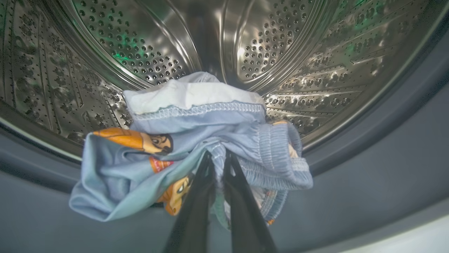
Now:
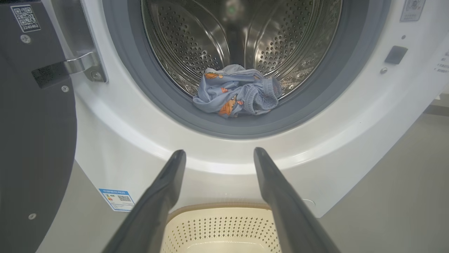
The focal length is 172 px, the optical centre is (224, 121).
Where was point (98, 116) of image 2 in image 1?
out of view
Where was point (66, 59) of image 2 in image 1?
out of view
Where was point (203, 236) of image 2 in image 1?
out of view
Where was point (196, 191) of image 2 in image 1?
out of view
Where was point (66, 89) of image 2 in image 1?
out of view
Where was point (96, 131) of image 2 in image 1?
out of view
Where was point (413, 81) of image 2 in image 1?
out of view
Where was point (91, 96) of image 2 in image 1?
out of view
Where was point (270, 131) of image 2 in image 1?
out of view
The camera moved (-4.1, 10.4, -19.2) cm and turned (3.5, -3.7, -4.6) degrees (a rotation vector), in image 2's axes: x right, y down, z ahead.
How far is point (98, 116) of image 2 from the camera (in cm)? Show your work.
Same point in image 1: out of view, so can't triangulate
Depth by eye: about 23.4 cm
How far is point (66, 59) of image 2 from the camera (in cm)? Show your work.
Same point in image 1: out of view, so can't triangulate
Depth by eye: about 17.1 cm
